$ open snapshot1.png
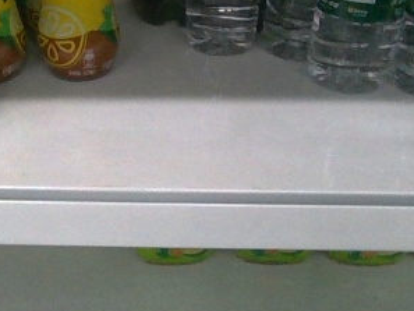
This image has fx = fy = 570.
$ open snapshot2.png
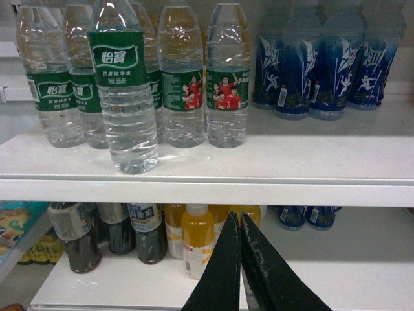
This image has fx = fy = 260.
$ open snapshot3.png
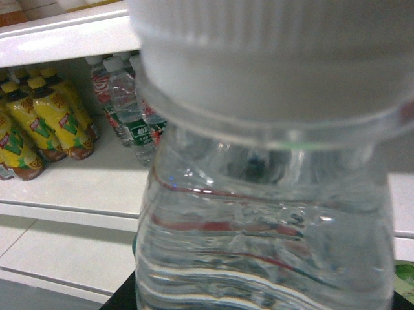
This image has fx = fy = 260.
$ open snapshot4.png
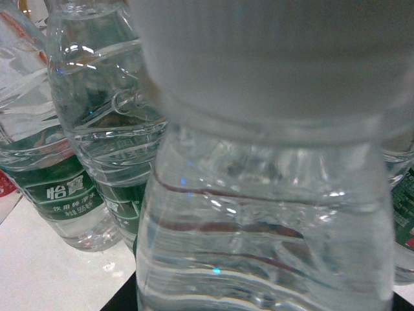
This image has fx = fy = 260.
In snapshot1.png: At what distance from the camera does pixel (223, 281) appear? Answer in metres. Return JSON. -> {"answer_m": 0.618}
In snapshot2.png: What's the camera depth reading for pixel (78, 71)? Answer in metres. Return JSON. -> {"answer_m": 0.346}
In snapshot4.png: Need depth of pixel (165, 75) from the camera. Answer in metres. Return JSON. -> {"answer_m": 0.189}
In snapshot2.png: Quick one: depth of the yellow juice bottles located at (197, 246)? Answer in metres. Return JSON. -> {"answer_m": 0.479}
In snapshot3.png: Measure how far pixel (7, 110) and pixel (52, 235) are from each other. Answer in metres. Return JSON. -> {"answer_m": 0.435}
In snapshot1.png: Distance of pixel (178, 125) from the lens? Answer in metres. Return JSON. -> {"answer_m": 0.398}
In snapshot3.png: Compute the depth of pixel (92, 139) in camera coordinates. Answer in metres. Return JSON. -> {"answer_m": 0.673}
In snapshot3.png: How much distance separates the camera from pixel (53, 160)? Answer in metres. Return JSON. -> {"answer_m": 0.650}
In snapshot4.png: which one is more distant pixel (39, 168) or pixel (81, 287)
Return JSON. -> {"answer": "pixel (81, 287)"}
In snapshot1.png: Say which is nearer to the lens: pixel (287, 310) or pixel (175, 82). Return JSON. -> {"answer": "pixel (175, 82)"}
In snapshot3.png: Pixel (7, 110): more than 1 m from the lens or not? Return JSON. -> {"answer": false}
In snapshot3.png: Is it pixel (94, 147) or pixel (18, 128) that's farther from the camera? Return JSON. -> {"answer": "pixel (94, 147)"}
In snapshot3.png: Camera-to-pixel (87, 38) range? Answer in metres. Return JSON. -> {"answer_m": 0.246}
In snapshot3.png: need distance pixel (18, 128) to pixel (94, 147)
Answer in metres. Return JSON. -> {"answer_m": 0.164}
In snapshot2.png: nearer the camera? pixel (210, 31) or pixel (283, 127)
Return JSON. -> {"answer": "pixel (210, 31)"}
